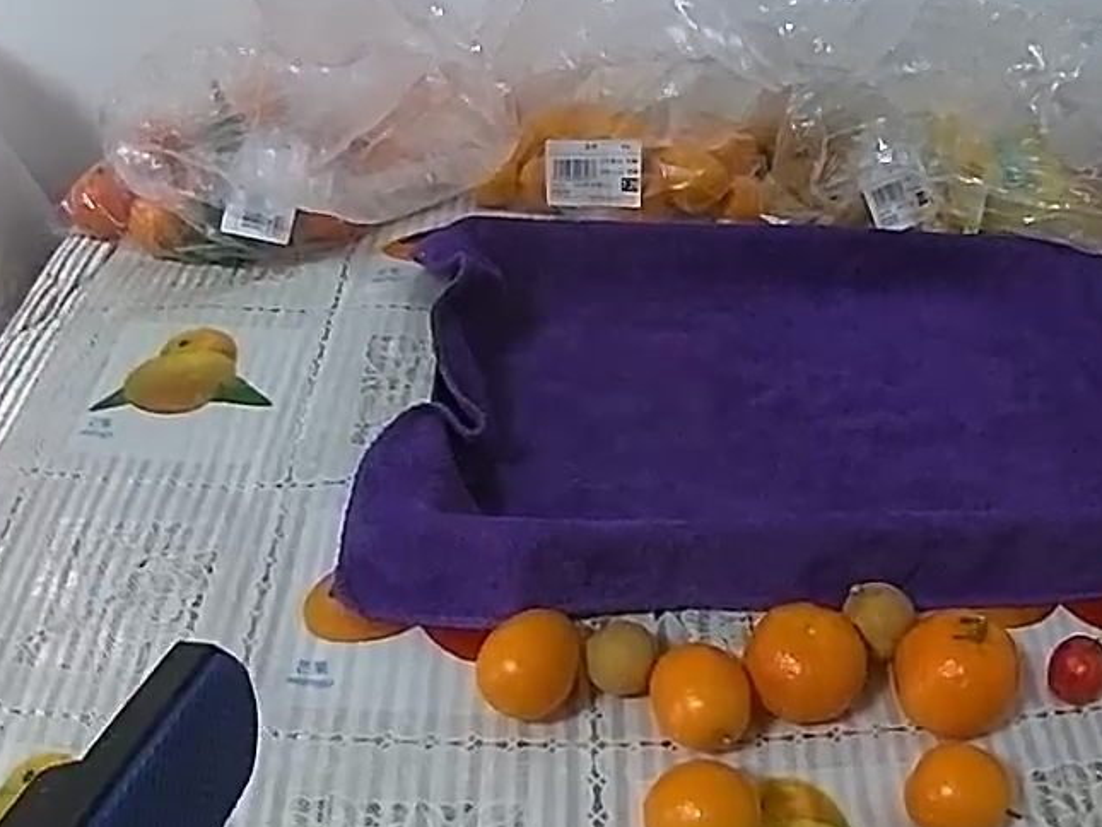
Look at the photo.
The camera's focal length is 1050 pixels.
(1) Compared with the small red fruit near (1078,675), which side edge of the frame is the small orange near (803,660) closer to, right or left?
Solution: Left
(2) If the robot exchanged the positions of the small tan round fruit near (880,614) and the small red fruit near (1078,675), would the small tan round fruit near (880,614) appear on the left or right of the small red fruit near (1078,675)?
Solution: Right
